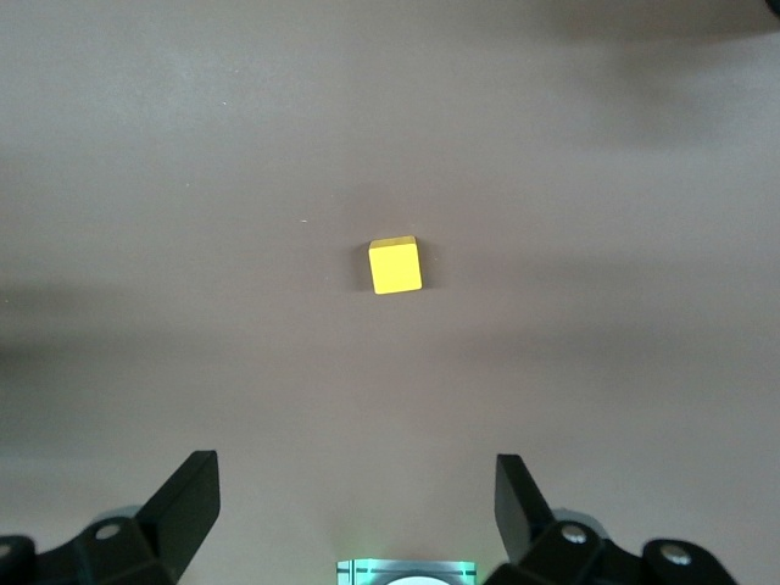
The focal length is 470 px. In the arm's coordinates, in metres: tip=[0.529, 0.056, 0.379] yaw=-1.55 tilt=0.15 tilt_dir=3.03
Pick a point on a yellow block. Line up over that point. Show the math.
Yellow block: pixel (394, 258)
Going straight down, the gripper lands at: (384, 268)
Offset right in the image ≈ 0.010 m
Offset up in the image ≈ 0.011 m
Image right, in the arm's axes = (cos(yaw), sin(yaw)) = (cos(-1.55), sin(-1.55)) = (0.021, -1.000)
Image up, in the arm's axes = (-sin(yaw), cos(yaw)) = (1.000, 0.021)
Move = offset right × image right + offset up × image up = 0.010 × (0.021, -1.000) + 0.011 × (1.000, 0.021) = (0.011, -0.010) m
Target = tip + move = (0.529, 0.056) + (0.011, -0.010) = (0.540, 0.046) m
Length of the move = √(0.011² + (-0.010)²) = 0.015 m
Lined up already (within 0.02 m)? 0.015 < 0.02, so yes
